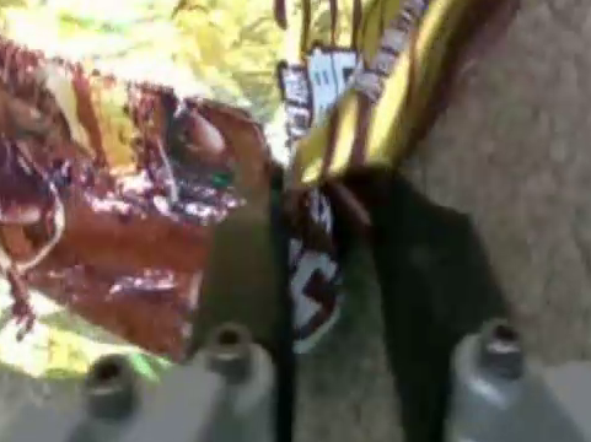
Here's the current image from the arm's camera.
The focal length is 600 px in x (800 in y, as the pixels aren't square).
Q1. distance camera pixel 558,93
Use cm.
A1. Maybe 11.7 centimeters.

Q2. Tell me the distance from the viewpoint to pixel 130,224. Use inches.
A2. I'd estimate 5.3 inches.

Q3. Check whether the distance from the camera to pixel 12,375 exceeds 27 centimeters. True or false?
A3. False.

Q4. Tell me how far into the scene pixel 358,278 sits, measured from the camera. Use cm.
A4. Maybe 12.5 centimeters.

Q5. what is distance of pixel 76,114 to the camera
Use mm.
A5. 136 millimeters or so.

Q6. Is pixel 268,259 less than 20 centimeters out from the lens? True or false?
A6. True.

